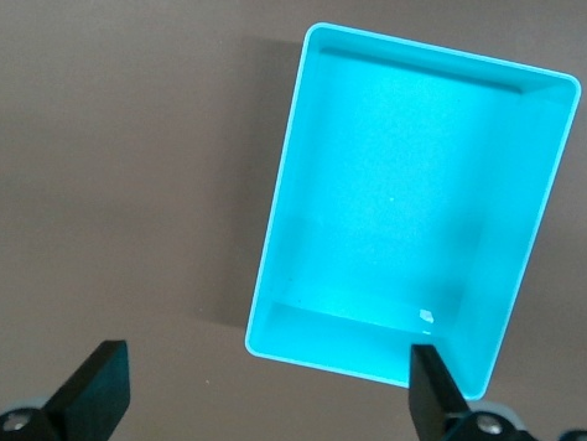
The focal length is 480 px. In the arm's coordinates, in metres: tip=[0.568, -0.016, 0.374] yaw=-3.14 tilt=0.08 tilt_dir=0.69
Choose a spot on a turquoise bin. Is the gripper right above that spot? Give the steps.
Turquoise bin: pixel (315, 192)
Going straight down, the gripper lands at: (313, 176)
Offset right in the image: about 0.002 m
Offset up in the image: about -0.018 m
Image right, in the arm's axes = (cos(yaw), sin(yaw)) = (cos(-3.14), sin(-3.14)) = (-1.000, -0.002)
Image up, in the arm's axes = (-sin(yaw), cos(yaw)) = (0.002, -1.000)
Move = offset right * image right + offset up * image up = 0.002 * (-1.000, -0.002) + (-0.018) * (0.002, -1.000) = (-0.002, 0.018) m
Goal = tip + move = (0.568, -0.016) + (-0.002, 0.018) = (0.566, 0.002) m
Length of the move = sqrt((-0.002)^2 + 0.018^2) = 0.018 m
Lined up (within 0.02 m)? 0.018 < 0.02, so yes
